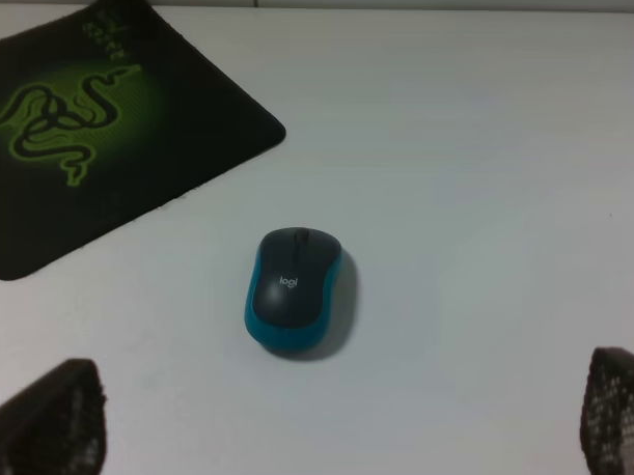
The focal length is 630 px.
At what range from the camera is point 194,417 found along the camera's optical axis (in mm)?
378

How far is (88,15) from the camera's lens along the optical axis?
2.100ft

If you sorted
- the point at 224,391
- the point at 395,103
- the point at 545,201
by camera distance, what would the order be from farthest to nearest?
the point at 395,103
the point at 545,201
the point at 224,391

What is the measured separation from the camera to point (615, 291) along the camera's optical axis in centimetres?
43.4

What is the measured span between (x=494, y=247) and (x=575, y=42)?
0.931ft

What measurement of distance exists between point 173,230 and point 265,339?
0.415 ft

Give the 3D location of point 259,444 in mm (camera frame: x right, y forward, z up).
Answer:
(-33, 367, -119)

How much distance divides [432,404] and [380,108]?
0.907 ft

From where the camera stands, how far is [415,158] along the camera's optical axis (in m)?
0.52

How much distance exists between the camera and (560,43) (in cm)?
61.8

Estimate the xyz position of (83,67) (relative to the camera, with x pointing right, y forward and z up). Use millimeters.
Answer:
(-213, 586, 155)

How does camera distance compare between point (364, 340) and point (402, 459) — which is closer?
point (402, 459)

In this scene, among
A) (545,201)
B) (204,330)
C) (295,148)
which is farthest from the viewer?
(295,148)

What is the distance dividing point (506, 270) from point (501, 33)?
11.54 inches

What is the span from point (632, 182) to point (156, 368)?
386mm

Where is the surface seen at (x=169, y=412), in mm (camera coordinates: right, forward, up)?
(-88, 380, -104)

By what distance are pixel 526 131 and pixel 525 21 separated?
0.17 metres

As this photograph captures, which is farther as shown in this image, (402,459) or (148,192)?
(148,192)

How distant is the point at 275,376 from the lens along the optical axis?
0.39 metres

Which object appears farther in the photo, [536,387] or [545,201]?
[545,201]

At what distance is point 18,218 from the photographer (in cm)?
47.6

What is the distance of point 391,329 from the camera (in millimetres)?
414

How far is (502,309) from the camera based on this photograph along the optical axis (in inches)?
16.71
